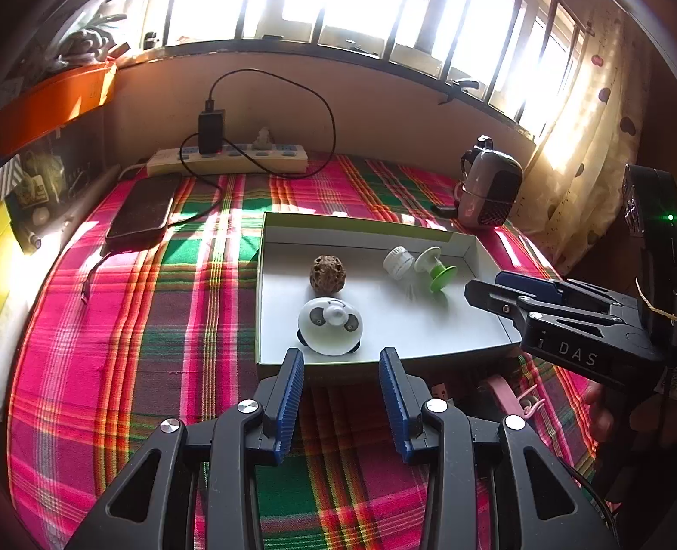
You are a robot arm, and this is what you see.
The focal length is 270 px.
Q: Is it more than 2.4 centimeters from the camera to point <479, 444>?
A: Yes
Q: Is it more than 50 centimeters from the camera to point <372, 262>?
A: No
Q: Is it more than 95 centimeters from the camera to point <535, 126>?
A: No
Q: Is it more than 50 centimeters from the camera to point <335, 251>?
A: No
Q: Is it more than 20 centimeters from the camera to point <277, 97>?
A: Yes
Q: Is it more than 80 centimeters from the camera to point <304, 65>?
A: No
